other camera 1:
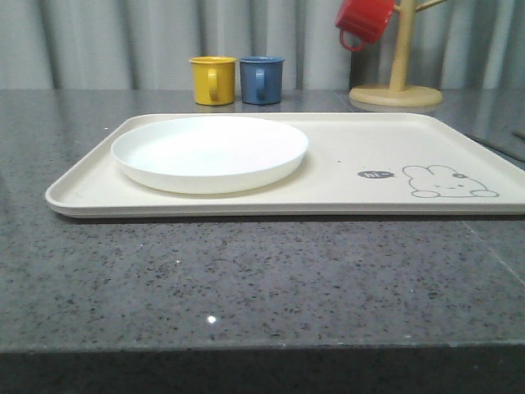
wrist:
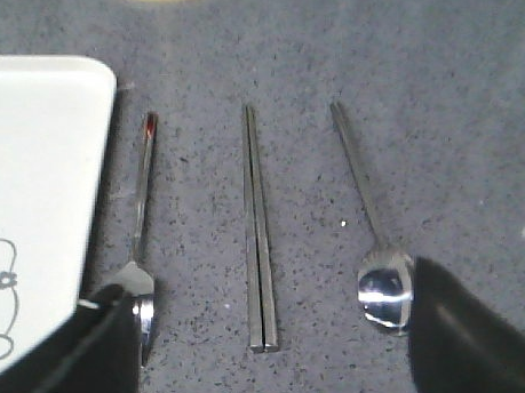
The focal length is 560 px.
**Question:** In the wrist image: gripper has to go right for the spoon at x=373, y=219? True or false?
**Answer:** true

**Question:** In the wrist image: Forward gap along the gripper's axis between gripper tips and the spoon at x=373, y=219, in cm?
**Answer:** 20.5

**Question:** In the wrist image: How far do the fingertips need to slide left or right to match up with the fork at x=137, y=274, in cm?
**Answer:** left: 7.1

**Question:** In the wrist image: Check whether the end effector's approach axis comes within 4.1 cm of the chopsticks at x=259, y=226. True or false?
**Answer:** false

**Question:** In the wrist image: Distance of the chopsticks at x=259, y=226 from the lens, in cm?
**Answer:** 33.0

